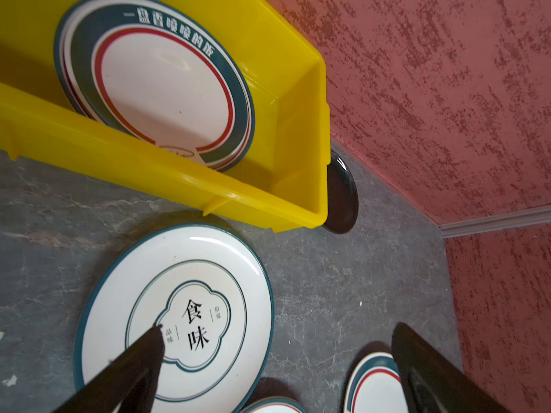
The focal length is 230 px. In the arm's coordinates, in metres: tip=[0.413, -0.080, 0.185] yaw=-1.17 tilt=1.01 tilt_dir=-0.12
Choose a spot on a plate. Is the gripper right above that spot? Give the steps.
Plate: pixel (187, 281)
Spot straight below the gripper: (164, 317)
Offset right in the picture ≈ 0.017 m
Offset up in the picture ≈ 0.031 m
Picture right, in the arm's axes = (cos(yaw), sin(yaw)) = (cos(-1.17), sin(-1.17)) = (0.390, -0.921)
Picture up, in the arm's axes = (-sin(yaw), cos(yaw)) = (0.921, 0.390)
Move = offset right * picture right + offset up * picture up = 0.017 * (0.390, -0.921) + 0.031 * (0.921, 0.390) = (0.035, -0.004) m
New position = tip + move = (0.413, -0.080) + (0.035, -0.004) = (0.448, -0.084) m
Length of the move = sqrt(0.035^2 + (-0.004)^2) = 0.035 m
Lined up (within 0.02 m)? 0.035 >= 0.02, so no
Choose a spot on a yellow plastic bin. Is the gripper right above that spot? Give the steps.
Yellow plastic bin: pixel (10, 109)
Spot straight below the gripper: (164, 317)
Offset right in the picture ≈ -0.113 m
Offset up in the picture ≈ 0.101 m
Picture right, in the arm's axes = (cos(yaw), sin(yaw)) = (cos(-1.17), sin(-1.17)) = (0.390, -0.921)
Picture up, in the arm's axes = (-sin(yaw), cos(yaw)) = (0.921, 0.390)
Move = offset right * picture right + offset up * picture up = -0.113 * (0.390, -0.921) + 0.101 * (0.921, 0.390) = (0.049, 0.143) m
New position = tip + move = (0.413, -0.080) + (0.049, 0.143) = (0.462, 0.063) m
Length of the move = sqrt(0.049^2 + 0.143^2) = 0.151 m
Lined up (within 0.02 m)? 0.151 >= 0.02, so no
